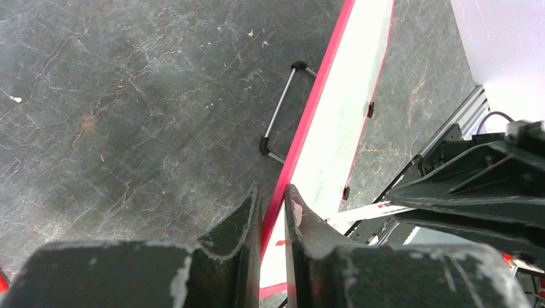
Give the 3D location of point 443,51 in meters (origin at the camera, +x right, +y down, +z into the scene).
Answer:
(0.408, -0.255, 0.673)

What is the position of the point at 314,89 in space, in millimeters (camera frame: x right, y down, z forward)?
(23, -39, 166)

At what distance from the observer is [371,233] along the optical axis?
50.9cm

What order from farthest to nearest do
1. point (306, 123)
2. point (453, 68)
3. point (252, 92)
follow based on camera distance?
point (453, 68) > point (252, 92) > point (306, 123)

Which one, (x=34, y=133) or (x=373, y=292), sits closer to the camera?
(x=373, y=292)

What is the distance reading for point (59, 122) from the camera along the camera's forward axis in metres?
0.266

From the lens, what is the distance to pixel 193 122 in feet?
1.106

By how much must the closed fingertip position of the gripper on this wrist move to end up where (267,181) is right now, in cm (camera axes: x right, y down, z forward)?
(-1.1, 1.9, 24.2)

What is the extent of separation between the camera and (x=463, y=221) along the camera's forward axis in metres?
0.181

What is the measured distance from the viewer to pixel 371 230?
1.666 feet

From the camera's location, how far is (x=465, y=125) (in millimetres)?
724

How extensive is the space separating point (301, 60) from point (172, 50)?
19.4cm

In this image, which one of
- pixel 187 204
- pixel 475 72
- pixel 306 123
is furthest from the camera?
pixel 475 72

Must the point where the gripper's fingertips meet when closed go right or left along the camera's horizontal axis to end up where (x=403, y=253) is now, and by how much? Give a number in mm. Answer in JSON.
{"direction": "right", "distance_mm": 17}

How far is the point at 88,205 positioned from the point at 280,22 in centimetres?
34.3

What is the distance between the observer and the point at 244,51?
37.7 centimetres

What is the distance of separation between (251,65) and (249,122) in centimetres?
7.9

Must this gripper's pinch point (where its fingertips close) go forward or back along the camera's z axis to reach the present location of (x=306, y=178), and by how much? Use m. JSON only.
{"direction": "forward", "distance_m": 0.034}

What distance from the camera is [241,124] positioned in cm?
37.3

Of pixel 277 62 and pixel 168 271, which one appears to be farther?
pixel 277 62

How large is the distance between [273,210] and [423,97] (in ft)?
1.960

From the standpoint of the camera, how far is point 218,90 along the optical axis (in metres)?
0.355

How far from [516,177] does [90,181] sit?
35.8cm

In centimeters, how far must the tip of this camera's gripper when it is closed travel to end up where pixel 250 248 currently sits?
6.8

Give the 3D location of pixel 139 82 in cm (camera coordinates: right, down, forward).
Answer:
(-15.1, -8.1, 30.6)

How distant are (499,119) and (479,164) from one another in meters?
0.791
